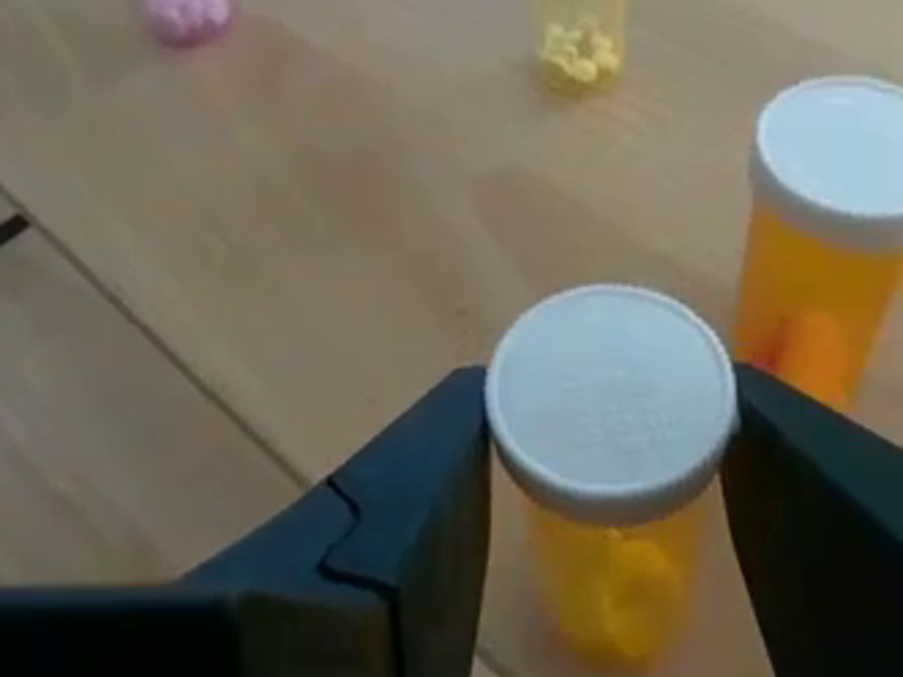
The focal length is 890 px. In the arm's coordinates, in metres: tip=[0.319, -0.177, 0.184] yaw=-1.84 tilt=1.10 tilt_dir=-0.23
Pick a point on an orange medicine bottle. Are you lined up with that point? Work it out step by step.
Orange medicine bottle: at (609, 454)
Going straight down, the gripper lands at: (617, 401)
Error right in the image: about -0.002 m
Error up in the image: about -0.017 m
Image right, in the arm's axes = (cos(yaw), sin(yaw)) = (cos(-1.84), sin(-1.84)) = (-0.266, -0.964)
Image up, in the arm's axes = (-sin(yaw), cos(yaw)) = (0.964, -0.266)
Move = error right * image right + error up * image up = -0.002 * (-0.266, -0.964) + (-0.017) * (0.964, -0.266) = (-0.016, 0.006) m
New position = tip + move = (0.319, -0.177) + (-0.016, 0.006) = (0.303, -0.171) m
Distance to move = sqrt((-0.016)^2 + 0.006^2) = 0.017 m
Lined up (within 0.02 m)? 0.017 < 0.02, so yes
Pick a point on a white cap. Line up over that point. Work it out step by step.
White cap: at (522, 427)
Going straight down, the gripper lands at: (617, 401)
Error right in the image: about -0.011 m
Error up in the image: about -0.013 m
Image right, in the arm's axes = (cos(yaw), sin(yaw)) = (cos(-1.84), sin(-1.84)) = (-0.266, -0.964)
Image up, in the arm's axes = (-sin(yaw), cos(yaw)) = (0.964, -0.266)
Move = error right * image right + error up * image up = -0.011 * (-0.266, -0.964) + (-0.013) * (0.964, -0.266) = (-0.010, 0.014) m
New position = tip + move = (0.319, -0.177) + (-0.010, 0.014) = (0.309, -0.163) m
Distance to move = sqrt((-0.010)^2 + 0.014^2) = 0.017 m
Lined up before moving (within 0.02 m)? 0.017 < 0.02, so yes
